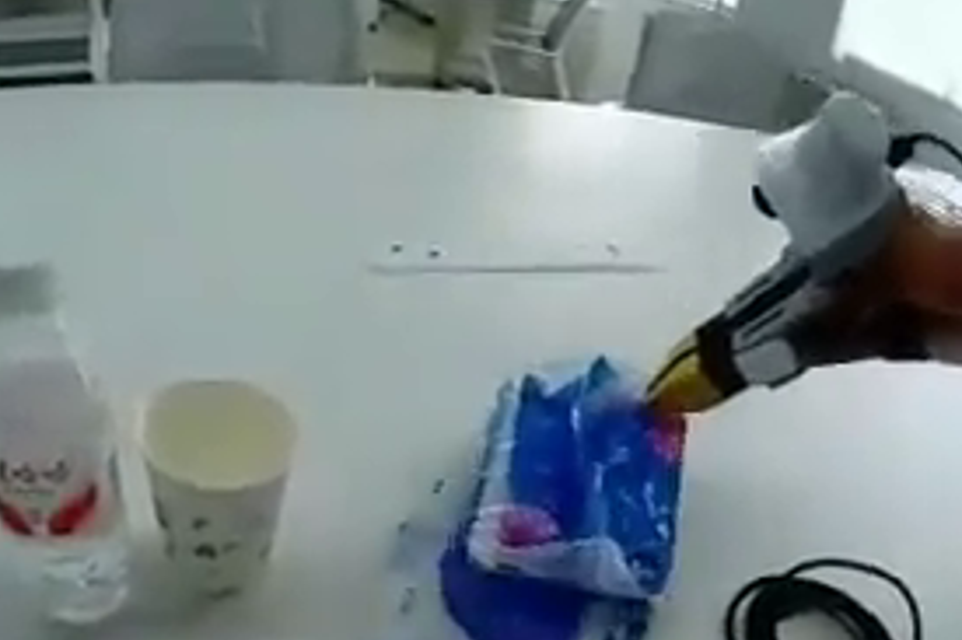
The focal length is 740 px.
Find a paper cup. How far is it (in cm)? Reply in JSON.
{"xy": [215, 438], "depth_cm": 32.9}
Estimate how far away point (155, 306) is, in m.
0.533
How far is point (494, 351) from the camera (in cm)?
54.3
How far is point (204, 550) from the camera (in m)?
0.308
